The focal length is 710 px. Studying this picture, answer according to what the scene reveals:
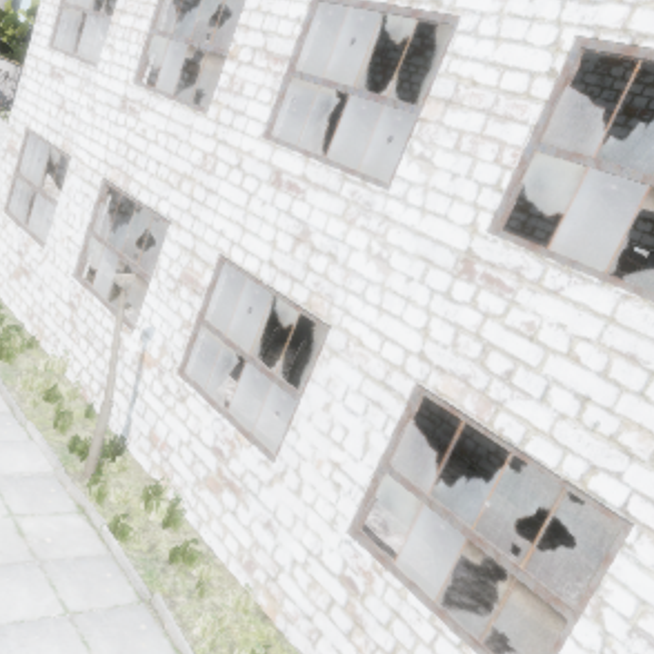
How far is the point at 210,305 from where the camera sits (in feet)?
38.0

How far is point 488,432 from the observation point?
755 cm

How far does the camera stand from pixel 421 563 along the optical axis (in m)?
11.8

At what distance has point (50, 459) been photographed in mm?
11030

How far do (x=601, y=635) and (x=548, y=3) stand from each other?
644 centimetres

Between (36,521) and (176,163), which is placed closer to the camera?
(36,521)

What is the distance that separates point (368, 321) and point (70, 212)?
897cm

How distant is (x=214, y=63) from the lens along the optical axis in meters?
20.8

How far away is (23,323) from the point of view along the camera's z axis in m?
14.8

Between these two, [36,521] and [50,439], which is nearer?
[36,521]

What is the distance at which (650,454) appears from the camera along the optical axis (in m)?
6.31

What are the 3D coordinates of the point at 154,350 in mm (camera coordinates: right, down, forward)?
(-2952, 449, 12320)

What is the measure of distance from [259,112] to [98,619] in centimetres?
750

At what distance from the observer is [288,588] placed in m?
9.24

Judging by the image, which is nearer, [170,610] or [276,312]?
[170,610]

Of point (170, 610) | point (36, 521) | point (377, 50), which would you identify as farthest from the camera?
point (377, 50)

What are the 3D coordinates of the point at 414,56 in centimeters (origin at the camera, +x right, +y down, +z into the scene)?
(263, -787, 2178)

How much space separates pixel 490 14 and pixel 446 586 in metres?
8.34

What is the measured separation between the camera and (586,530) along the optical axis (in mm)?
15837

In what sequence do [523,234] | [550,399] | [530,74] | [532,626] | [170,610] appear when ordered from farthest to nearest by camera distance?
[523,234] → [532,626] → [170,610] → [530,74] → [550,399]

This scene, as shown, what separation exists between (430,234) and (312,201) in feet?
7.17

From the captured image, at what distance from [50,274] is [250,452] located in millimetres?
7849

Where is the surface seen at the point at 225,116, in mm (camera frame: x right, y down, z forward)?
(-1601, -3303, 11760)
